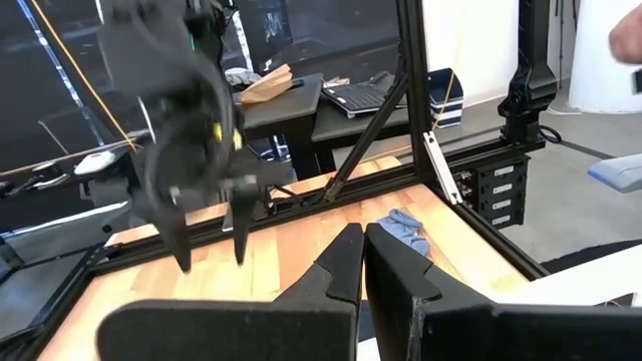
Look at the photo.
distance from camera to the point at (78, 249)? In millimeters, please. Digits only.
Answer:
2567
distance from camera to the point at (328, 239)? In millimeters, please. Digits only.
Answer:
601
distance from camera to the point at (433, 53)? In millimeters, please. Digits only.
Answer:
3141
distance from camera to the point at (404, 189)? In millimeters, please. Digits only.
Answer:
697
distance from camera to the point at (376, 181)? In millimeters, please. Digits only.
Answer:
731
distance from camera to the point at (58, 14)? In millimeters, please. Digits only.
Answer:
2419
